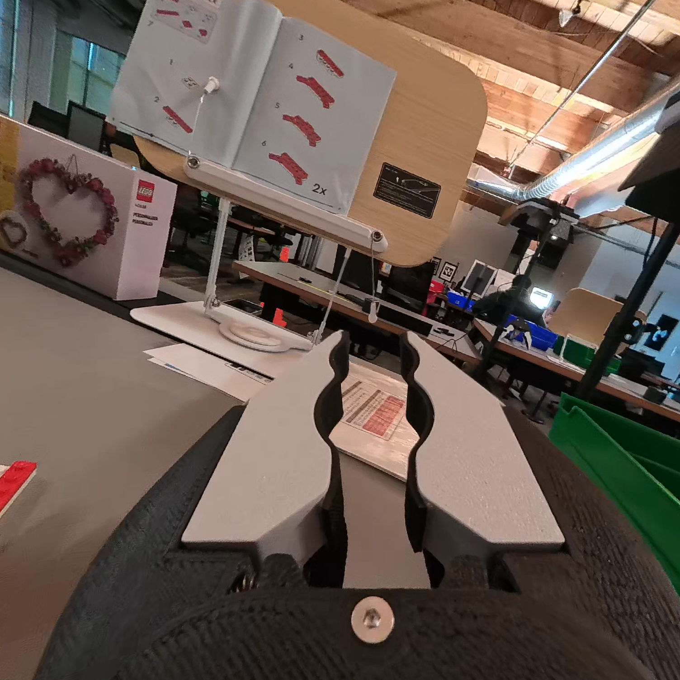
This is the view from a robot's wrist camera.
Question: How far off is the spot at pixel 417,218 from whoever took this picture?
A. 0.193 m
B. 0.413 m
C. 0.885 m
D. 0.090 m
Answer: B

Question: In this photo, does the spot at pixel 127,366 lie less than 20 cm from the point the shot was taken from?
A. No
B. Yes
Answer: A

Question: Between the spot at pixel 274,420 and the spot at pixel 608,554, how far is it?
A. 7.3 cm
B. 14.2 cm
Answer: A

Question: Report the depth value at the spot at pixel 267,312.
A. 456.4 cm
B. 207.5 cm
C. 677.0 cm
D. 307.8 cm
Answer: B

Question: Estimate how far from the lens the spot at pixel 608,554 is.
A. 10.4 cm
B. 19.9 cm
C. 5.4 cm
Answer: C

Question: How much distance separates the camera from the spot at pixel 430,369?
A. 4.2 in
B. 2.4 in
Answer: A

